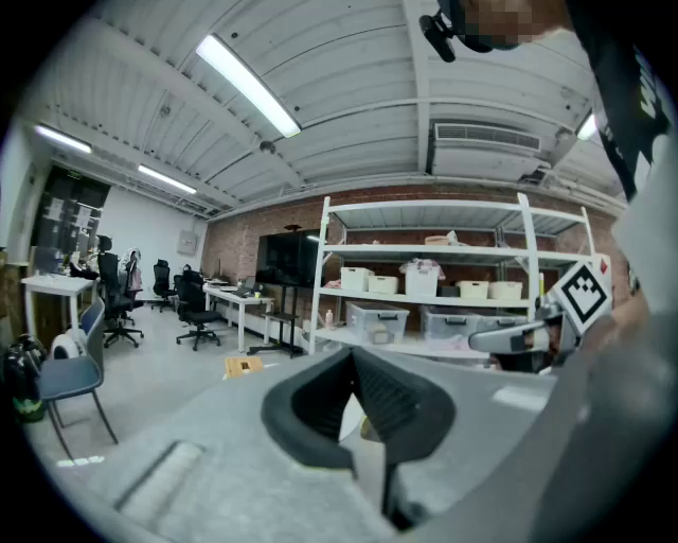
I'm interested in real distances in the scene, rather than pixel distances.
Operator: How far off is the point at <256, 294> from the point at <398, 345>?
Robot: About 1.9 meters.
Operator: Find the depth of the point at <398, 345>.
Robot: Roughly 1.2 meters from the viewpoint.
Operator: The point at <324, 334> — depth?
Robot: That's 1.4 meters.
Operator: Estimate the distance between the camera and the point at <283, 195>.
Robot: Somewhere near 2.5 meters.
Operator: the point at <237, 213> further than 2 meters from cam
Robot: Yes.
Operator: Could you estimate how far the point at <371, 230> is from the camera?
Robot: Estimated at 2.0 meters.
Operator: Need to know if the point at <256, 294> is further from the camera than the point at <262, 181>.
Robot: No.
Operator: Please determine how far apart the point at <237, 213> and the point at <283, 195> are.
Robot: It's about 1.4 meters.
